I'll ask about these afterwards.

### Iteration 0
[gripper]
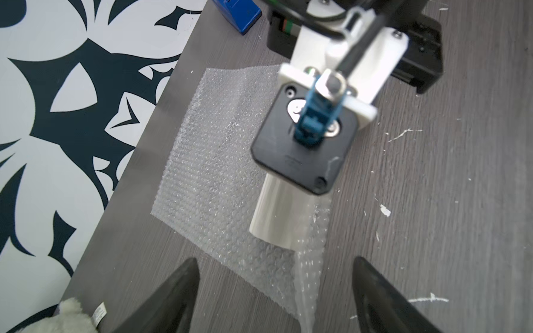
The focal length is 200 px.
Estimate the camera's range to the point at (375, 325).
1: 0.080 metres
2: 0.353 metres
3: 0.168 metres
1
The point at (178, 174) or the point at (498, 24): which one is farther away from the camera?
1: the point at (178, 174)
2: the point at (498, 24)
1
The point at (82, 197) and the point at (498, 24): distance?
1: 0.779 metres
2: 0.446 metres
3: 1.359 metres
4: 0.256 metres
1
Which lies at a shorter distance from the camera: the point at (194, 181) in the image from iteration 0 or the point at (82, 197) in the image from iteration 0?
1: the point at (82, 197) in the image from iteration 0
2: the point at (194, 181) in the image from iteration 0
2
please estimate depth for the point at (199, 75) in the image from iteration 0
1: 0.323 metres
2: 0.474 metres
2

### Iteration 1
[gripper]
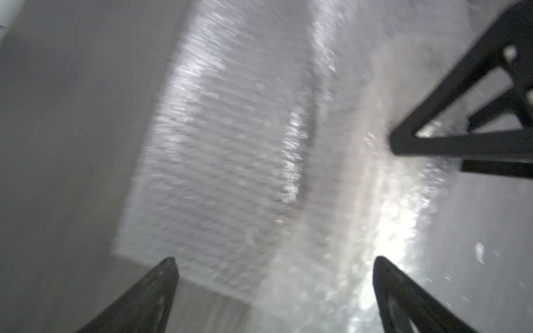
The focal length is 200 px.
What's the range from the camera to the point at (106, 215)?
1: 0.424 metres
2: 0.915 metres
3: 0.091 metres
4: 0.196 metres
4

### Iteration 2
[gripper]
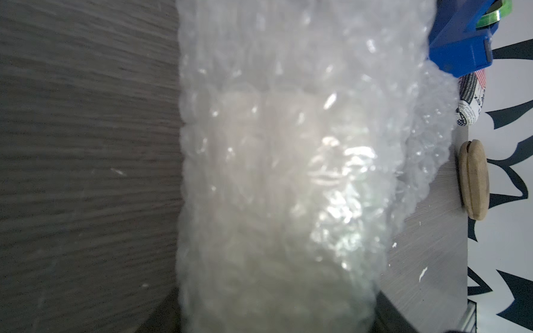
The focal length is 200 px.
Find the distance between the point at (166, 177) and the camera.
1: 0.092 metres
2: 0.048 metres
1
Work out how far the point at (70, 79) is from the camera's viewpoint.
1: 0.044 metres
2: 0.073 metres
2
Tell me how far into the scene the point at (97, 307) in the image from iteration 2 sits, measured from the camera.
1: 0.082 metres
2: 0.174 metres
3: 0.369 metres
1
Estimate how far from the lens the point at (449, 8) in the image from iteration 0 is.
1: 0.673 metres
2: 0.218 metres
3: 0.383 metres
2
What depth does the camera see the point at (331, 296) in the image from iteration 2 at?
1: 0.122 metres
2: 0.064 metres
2
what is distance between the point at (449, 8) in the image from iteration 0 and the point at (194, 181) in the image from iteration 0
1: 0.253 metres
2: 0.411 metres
2
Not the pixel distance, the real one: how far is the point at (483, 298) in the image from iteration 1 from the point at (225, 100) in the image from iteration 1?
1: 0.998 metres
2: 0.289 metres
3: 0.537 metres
2
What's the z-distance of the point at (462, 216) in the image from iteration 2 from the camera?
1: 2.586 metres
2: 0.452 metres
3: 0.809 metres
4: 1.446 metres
2
